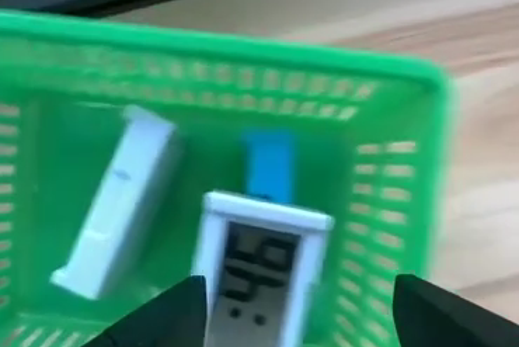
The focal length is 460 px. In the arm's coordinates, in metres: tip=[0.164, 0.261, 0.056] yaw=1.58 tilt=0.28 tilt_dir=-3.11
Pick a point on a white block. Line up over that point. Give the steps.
White block: at (114, 207)
Where the gripper would land: (299, 277)
Gap right in the image ≈ -0.057 m
Gap up in the image ≈ 0.019 m
Image right, in the arm's axes = (cos(yaw), sin(yaw)) = (cos(1.58), sin(1.58)) = (-0.009, 1.000)
Image up, in the arm's axes = (-sin(yaw), cos(yaw)) = (-1.000, -0.009)
Move = gap right × image right + gap up × image up = -0.057 × (-0.009, 1.000) + 0.019 × (-1.000, -0.009) = (-0.018, -0.057) m
Target = tip + move = (0.164, 0.261) + (-0.018, -0.057) = (0.146, 0.204) m
Length of the move = √((-0.018)² + (-0.057)²) = 0.060 m
Lined up before the move (within 0.02 m)? 0.060 ≥ 0.02, so no
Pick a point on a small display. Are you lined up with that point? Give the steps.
Small display: at (257, 299)
Where the gripper would land: (299, 277)
Gap right in the image ≈ -0.012 m
Gap up in the image ≈ -0.007 m
Image right, in the arm's axes = (cos(yaw), sin(yaw)) = (cos(1.58), sin(1.58)) = (-0.009, 1.000)
Image up, in the arm's axes = (-sin(yaw), cos(yaw)) = (-1.000, -0.009)
Move = gap right × image right + gap up × image up = -0.012 × (-0.009, 1.000) + (-0.007) × (-1.000, -0.009) = (0.007, -0.012) m
Target = tip + move = (0.164, 0.261) + (0.007, -0.012) = (0.171, 0.249) m
Length of the move = √(0.007² + (-0.012)²) = 0.014 m
Lined up (within 0.02 m)? 0.014 < 0.02, so yes
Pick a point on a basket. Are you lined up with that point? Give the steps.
Basket: at (160, 40)
Where the gripper would land: (299, 277)
Gap right in the image ≈ -0.036 m
Gap up in the image ≈ 0.062 m
Image right, in the arm's axes = (cos(yaw), sin(yaw)) = (cos(1.58), sin(1.58)) = (-0.009, 1.000)
Image up, in the arm's axes = (-sin(yaw), cos(yaw)) = (-1.000, -0.009)
Move = gap right × image right + gap up × image up = -0.036 × (-0.009, 1.000) + 0.062 × (-1.000, -0.009) = (-0.062, -0.037) m
Target = tip + move = (0.164, 0.261) + (-0.062, -0.037) = (0.102, 0.224) m
Length of the move = √((-0.062)² + (-0.037)²) = 0.072 m
Lined up (within 0.02 m)? 0.072 ≥ 0.02, so no
